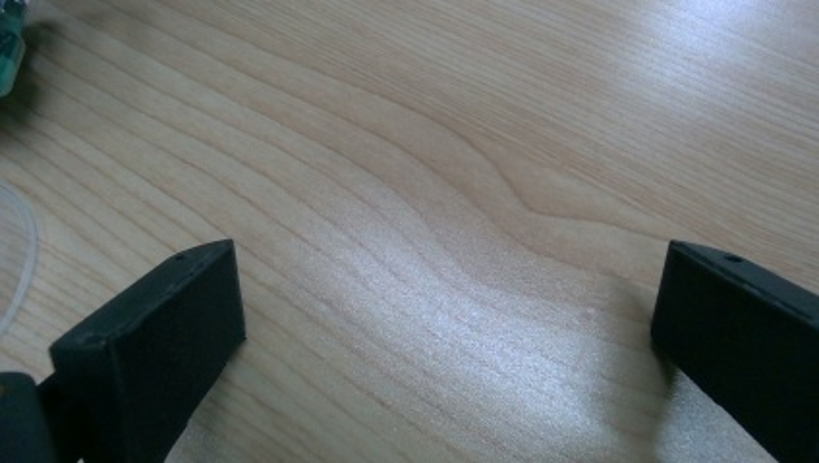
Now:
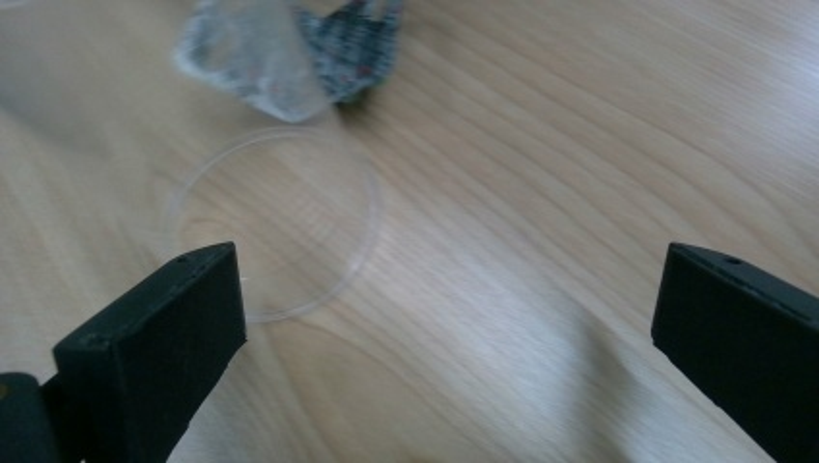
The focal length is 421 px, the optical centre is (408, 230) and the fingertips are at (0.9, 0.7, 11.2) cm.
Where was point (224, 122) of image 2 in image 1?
out of view
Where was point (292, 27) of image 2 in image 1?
out of view
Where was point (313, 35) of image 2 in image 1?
out of view
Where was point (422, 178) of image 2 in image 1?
[88, 197]
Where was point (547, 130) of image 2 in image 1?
[248, 114]
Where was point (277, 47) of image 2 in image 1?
out of view
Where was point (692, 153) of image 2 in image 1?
[404, 114]
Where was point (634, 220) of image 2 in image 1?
[335, 203]
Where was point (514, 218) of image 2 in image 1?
[199, 226]
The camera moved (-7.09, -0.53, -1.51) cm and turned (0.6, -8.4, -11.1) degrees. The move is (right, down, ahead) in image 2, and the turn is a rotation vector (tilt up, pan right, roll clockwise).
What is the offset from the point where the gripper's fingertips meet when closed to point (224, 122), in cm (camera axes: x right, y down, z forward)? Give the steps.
Same point in image 1: out of view, so can't triangulate
Estimated depth ≈ 15.7 cm
Right of the camera = (x - centre x) × depth / focal length = (224 - 408) × 15.7 / 421 = -6.9 cm
Down from the camera = (y - centre y) × depth / focal length = (122 - 230) × 15.7 / 421 = -4.0 cm
From the fingertips = (right, down, depth) - fingertips = (-6.9, -4.0, 15.7) - (0.9, 0.7, 11.2) = (-7.8, -4.7, 4.5) cm
Between the fingers? no
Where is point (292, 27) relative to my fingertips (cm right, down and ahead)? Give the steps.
Same point in image 1: out of view, so can't triangulate
Estimated depth ≈ 16.8 cm
Right of the camera = (x - centre x) × depth / focal length = (292 - 408) × 16.8 / 421 = -4.6 cm
Down from the camera = (y - centre y) × depth / focal length = (27 - 230) × 16.8 / 421 = -8.1 cm
From the fingertips = (right, down, depth) - fingertips = (-4.6, -8.1, 16.8) - (0.9, 0.7, 11.2) = (-5.5, -8.8, 5.6) cm
Between the fingers? no
